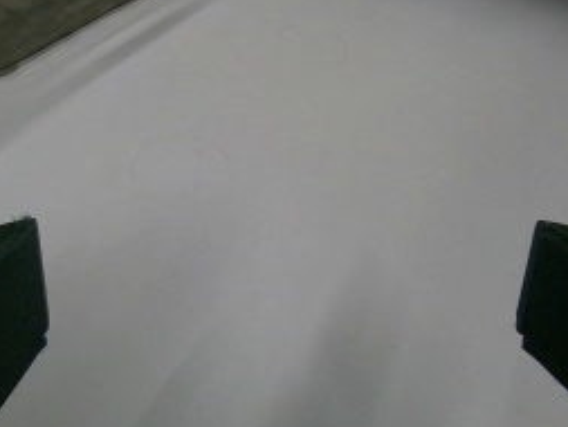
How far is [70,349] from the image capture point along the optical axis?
137 millimetres

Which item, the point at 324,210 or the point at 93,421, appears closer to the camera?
the point at 93,421

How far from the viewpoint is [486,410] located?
0.15 meters

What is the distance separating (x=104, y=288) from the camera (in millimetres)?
151

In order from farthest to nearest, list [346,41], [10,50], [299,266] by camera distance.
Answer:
[346,41] > [10,50] > [299,266]

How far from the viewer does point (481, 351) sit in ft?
0.55

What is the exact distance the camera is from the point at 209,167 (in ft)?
0.64

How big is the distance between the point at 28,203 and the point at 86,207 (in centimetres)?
2.0

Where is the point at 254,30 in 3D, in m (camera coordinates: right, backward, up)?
(-0.017, -0.267, 0.101)

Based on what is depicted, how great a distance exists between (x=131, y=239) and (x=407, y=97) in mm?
160

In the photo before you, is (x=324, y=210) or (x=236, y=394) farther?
(x=324, y=210)

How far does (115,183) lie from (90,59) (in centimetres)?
8.1

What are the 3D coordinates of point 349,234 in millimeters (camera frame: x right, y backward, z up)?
(24, -187, -8)

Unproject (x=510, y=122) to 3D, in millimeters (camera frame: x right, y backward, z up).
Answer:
(114, -257, 46)

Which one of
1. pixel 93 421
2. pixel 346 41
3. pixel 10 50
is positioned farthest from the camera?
pixel 346 41

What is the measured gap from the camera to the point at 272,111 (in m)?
0.23

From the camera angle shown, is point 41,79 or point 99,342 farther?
point 41,79

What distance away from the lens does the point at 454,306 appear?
0.580ft

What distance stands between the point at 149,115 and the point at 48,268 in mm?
84

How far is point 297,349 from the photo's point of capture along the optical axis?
0.502ft

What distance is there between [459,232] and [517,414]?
0.228 ft

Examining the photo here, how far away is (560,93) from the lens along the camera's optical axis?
28.5 cm

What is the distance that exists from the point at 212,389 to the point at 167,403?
1.3 centimetres
